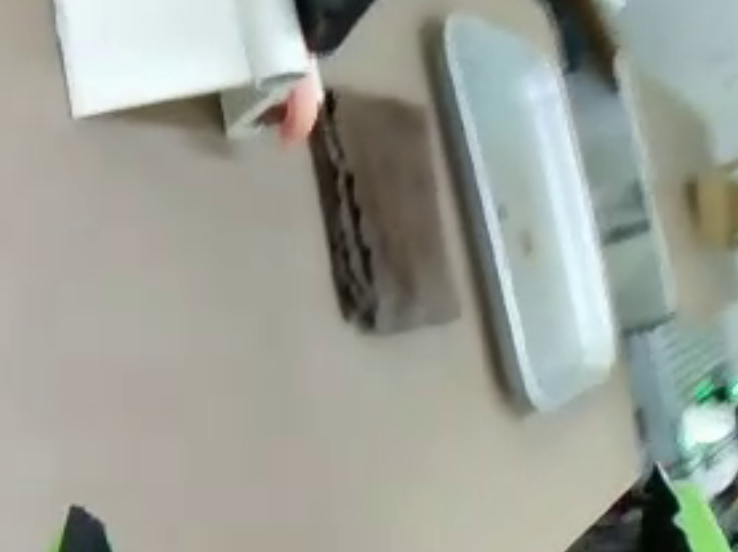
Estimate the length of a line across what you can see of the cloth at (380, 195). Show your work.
Actual size ≈ 16.6 cm
Edges: (364, 97), (402, 329)
Apparent size = √((402 - 364)² + (329 - 97)²) = 235 px
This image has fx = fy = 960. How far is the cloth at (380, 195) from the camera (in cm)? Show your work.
Depth = focal length · actual size / apparent size = 960 · 16.6 / 235 = 67.8 cm
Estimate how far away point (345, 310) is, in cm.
60.9
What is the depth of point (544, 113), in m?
1.078
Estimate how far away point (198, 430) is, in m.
0.460
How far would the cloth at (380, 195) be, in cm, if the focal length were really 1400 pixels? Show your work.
Depth = focal length · actual size / apparent size = 1400 · 16.6 / 235 = 98.9 cm
